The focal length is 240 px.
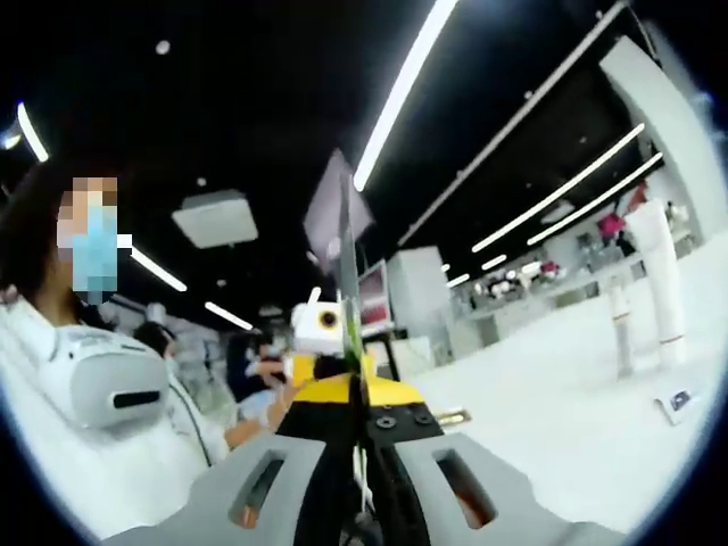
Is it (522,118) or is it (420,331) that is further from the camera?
(420,331)

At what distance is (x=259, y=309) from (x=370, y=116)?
4.902 meters

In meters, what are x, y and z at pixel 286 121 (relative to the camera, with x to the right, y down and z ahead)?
(-0.712, -1.417, 1.867)

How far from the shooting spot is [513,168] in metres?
2.987

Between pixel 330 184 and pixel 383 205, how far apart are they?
2871mm

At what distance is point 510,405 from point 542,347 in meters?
0.322

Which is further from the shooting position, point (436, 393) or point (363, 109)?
point (363, 109)

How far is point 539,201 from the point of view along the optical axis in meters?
3.766

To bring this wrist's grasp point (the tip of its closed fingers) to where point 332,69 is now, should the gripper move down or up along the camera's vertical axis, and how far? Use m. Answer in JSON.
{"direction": "up", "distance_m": 1.735}

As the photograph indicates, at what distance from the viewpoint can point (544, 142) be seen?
2.361 m

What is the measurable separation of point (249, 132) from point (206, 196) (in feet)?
3.107

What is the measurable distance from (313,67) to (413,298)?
4.080 metres

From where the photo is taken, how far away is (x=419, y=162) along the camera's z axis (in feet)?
9.382

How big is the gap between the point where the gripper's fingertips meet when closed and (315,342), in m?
0.169

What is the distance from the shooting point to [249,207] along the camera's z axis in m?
2.479

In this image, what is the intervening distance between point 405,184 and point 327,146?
55.99 inches

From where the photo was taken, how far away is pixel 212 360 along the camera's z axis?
4.403 meters

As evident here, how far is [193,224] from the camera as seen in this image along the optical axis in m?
2.378

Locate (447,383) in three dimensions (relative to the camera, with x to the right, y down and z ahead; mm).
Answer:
(203, 265, 505)

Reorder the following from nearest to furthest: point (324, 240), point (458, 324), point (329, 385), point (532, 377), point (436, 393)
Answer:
point (329, 385) → point (532, 377) → point (436, 393) → point (324, 240) → point (458, 324)

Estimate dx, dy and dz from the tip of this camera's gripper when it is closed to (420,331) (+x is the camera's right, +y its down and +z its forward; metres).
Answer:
(1.079, 1.057, 4.222)

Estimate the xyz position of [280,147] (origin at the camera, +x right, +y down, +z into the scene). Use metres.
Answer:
(-0.835, -1.280, 2.140)

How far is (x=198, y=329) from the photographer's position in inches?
181.79

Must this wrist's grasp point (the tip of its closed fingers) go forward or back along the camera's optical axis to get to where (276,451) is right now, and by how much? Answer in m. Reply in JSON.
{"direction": "back", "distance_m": 0.077}

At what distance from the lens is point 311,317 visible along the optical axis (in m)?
0.293

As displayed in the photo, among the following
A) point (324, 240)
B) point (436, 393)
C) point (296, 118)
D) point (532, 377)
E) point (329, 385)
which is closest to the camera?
point (329, 385)

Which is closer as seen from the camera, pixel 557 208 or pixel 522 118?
pixel 522 118
